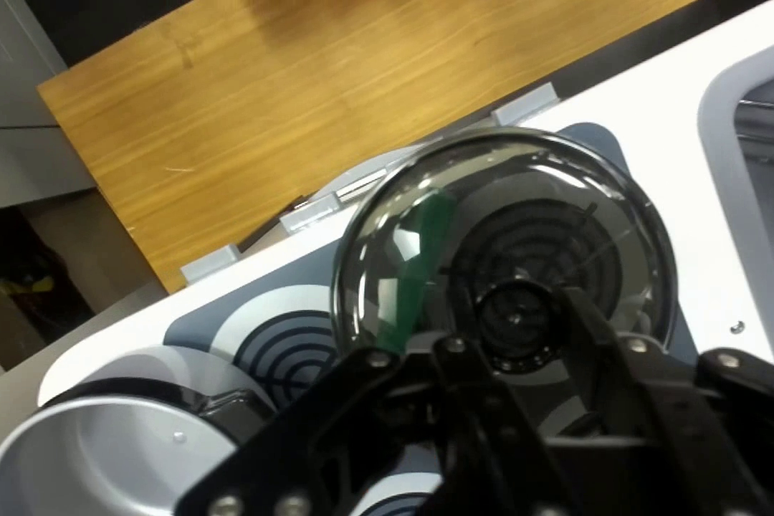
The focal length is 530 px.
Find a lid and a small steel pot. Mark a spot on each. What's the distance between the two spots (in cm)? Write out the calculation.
Lid: at (507, 216), depth: about 17.5 cm
Small steel pot: at (125, 439), depth: about 29.5 cm
Offset in the image plane: about 22.6 cm
Depth offset = 29.5 - 17.5 = 12.0 cm
Distance = sqrt(offset in the image plane^2 + depth offset^2) = sqrt(22.6^2 + 12.0^2) = 25.6 cm
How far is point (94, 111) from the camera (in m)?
0.764
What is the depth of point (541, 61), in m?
0.748
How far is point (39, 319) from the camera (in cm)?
89.4
